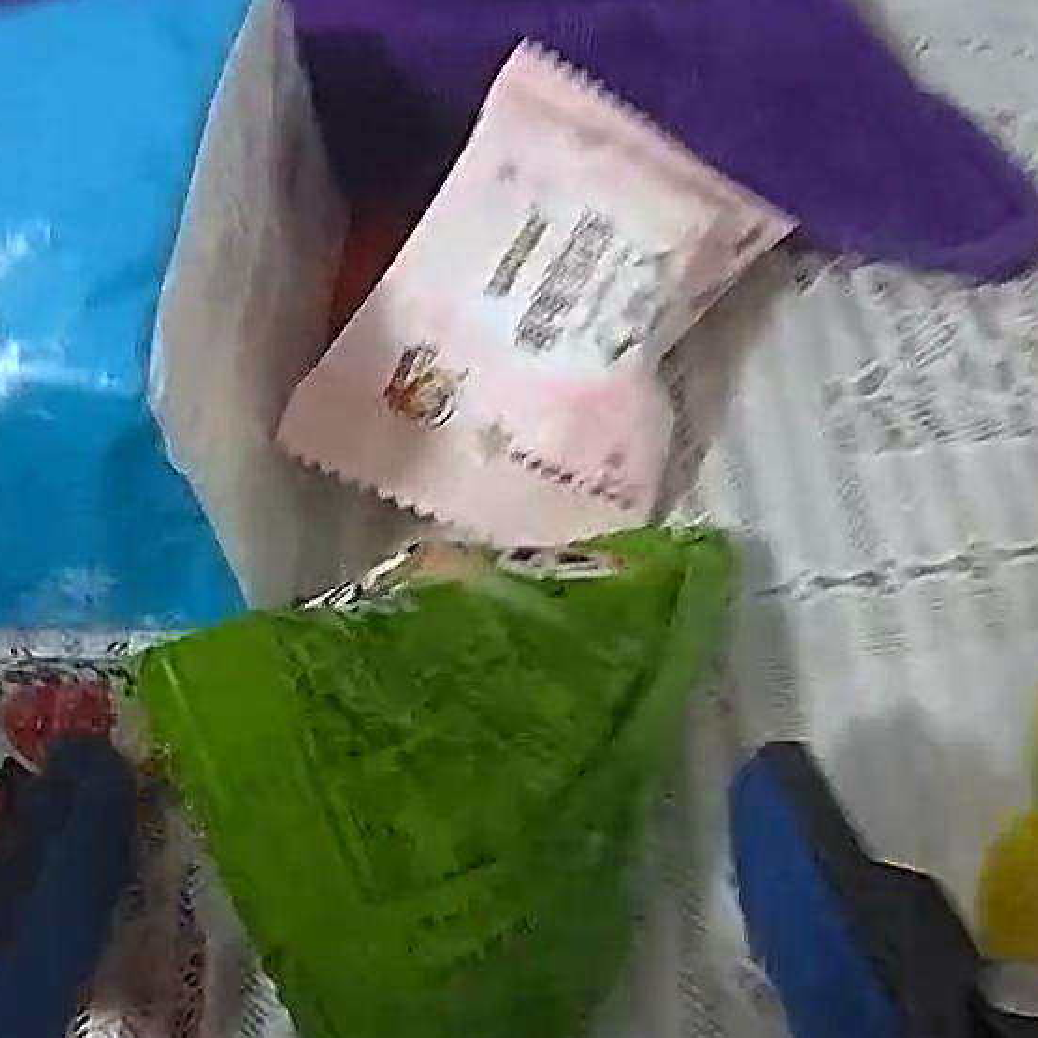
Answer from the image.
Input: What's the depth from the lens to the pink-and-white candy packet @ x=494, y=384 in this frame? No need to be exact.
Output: The pink-and-white candy packet @ x=494, y=384 sits about 0.16 m away.
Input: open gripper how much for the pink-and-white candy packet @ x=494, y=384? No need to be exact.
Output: The pink-and-white candy packet @ x=494, y=384: about 0.04 m.
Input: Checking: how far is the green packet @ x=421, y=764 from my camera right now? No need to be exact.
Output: The camera is 0.09 m from the green packet @ x=421, y=764.
